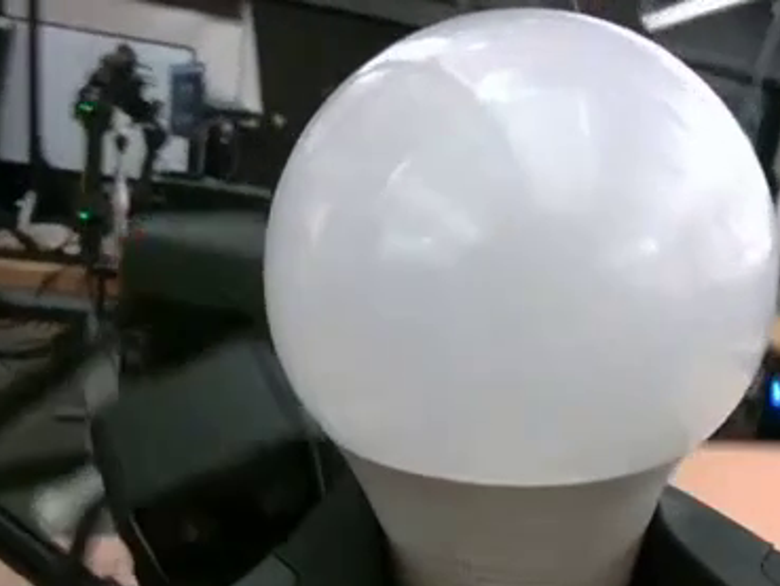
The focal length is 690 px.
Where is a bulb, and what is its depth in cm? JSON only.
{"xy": [521, 265], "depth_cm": 6.0}
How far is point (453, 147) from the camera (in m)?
0.06
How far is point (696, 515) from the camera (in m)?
0.09
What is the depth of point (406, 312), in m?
0.06
